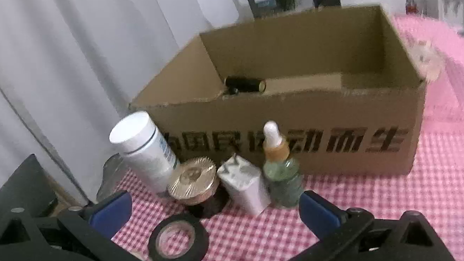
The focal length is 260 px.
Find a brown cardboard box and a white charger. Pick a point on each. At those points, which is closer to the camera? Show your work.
Brown cardboard box: at (317, 113), depth: about 20.9 cm
White charger: at (244, 186), depth: about 23.7 cm
Depths: 20.9 < 23.7
Answer: brown cardboard box
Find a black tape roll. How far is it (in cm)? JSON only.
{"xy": [178, 238], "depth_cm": 27.1}
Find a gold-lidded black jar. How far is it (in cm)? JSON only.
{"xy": [192, 179], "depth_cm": 27.6}
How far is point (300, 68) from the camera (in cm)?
41.3
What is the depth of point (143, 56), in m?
1.408
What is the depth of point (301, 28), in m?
0.368
